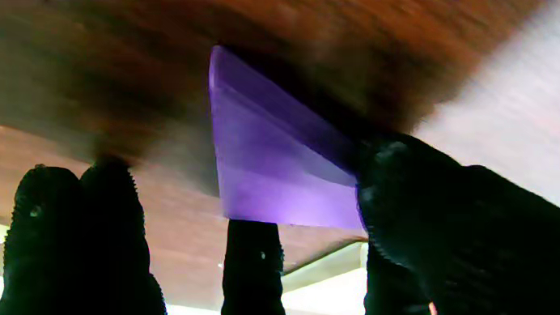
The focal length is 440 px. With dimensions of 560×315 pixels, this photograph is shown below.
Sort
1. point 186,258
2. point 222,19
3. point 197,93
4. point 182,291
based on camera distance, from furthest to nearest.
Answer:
point 182,291, point 186,258, point 197,93, point 222,19

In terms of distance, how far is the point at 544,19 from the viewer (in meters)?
0.07

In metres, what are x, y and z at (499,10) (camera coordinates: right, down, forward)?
(0.031, -0.021, 0.064)

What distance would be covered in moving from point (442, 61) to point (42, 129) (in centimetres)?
9.9

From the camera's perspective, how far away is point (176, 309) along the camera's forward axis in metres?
0.59

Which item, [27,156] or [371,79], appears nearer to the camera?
[371,79]

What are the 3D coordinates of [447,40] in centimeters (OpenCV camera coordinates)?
(2.6, -1.8, 7.1)

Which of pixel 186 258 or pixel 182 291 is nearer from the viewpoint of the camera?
pixel 186 258

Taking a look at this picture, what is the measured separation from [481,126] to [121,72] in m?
0.07

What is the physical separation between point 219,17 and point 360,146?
43mm

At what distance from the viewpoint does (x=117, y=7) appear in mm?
70

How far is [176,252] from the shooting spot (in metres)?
0.25

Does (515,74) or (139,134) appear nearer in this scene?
(515,74)

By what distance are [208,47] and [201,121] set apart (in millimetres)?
29

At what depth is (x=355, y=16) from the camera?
0.221 ft

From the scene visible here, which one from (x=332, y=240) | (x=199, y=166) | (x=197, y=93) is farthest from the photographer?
(x=332, y=240)

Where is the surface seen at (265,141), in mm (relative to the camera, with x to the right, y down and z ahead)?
(-3, -3, 90)

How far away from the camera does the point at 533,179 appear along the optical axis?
11.4 centimetres

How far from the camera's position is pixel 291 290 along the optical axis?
0.837 ft

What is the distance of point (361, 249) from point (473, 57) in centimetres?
11.7

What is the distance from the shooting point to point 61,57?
8.4 centimetres

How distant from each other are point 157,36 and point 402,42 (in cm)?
4.1

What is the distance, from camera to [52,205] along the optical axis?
0.11 metres
